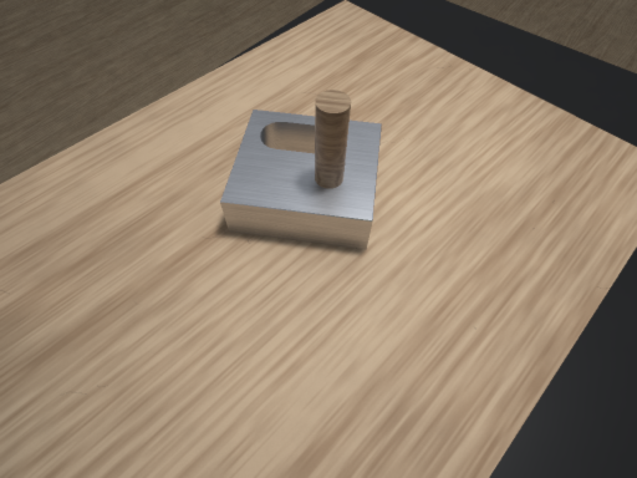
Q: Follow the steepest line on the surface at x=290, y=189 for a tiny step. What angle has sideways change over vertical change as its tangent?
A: around 90°
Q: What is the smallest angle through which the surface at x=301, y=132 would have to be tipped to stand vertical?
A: around 0°
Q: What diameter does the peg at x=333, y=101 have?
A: around 2.1 centimeters
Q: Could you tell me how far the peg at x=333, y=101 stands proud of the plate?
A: around 6.6 centimeters
